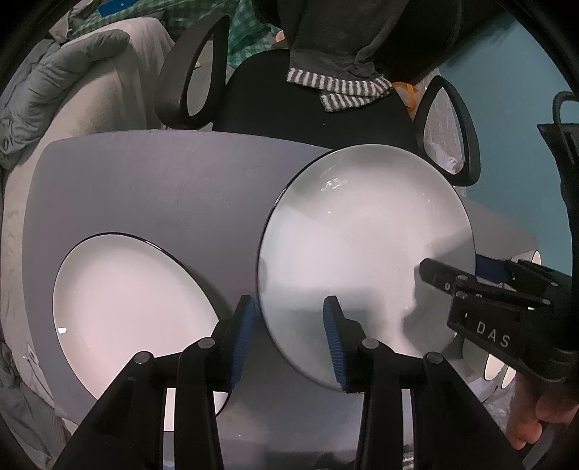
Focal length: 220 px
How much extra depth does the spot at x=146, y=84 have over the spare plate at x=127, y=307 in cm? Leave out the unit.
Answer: 37
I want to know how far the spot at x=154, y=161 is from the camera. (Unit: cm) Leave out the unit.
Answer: 16
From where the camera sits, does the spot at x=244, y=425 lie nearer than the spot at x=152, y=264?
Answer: No.
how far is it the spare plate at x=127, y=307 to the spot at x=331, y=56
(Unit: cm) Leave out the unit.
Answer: 62
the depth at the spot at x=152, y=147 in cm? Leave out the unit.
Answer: 16
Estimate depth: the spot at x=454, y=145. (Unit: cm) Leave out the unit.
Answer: 59
